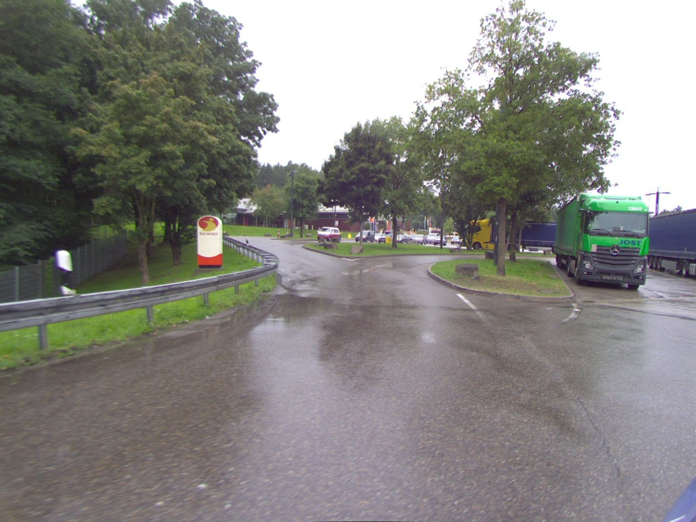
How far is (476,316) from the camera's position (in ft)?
30.5

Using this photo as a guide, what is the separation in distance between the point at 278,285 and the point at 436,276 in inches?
259

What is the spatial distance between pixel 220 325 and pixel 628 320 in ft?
27.8

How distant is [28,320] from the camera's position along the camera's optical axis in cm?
522

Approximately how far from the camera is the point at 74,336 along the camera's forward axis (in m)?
6.58

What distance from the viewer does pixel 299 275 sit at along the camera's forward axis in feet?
58.5

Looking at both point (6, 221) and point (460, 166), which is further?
point (6, 221)

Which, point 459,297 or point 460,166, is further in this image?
point 460,166

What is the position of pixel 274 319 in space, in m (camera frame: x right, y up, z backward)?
(-1.46, -1.12, -8.75)

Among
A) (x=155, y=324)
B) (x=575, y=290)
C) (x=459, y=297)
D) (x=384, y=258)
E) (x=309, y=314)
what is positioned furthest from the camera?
(x=384, y=258)

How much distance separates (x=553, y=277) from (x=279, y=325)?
1410cm

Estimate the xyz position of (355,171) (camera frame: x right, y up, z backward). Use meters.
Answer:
(0.60, 6.77, -33.70)

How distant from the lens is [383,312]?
31.6 feet

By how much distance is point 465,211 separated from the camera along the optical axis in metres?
47.7

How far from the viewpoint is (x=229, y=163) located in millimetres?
24311

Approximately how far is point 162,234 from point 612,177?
77.1ft

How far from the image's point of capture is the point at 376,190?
3719 cm

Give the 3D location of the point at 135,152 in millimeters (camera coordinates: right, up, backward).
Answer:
(-8972, 4408, -18660)

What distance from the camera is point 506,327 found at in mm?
8174

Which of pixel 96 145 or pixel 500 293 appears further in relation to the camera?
pixel 96 145

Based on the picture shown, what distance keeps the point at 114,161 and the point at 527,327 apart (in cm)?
1710

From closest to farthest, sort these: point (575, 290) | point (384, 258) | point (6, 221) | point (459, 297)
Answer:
1. point (459, 297)
2. point (575, 290)
3. point (6, 221)
4. point (384, 258)

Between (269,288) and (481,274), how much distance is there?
8337 mm
